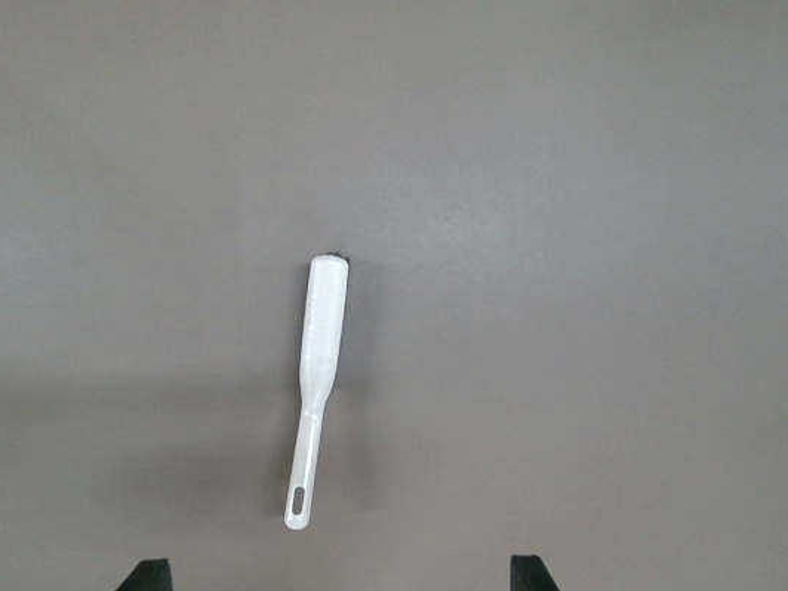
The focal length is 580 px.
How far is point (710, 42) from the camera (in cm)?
59.9
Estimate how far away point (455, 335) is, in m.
0.63
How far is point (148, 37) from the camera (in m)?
0.59
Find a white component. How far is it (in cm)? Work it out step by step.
Location: (328, 270)
Edges: (300, 530), (330, 254)
Span in the image = sqrt((330 - 300)^2 + (530 - 254)^2) = 278 px
True span: about 27.9 cm
Depth = focal length * true span / span in the image = 580 * 27.9 / 278 = 58.2 cm
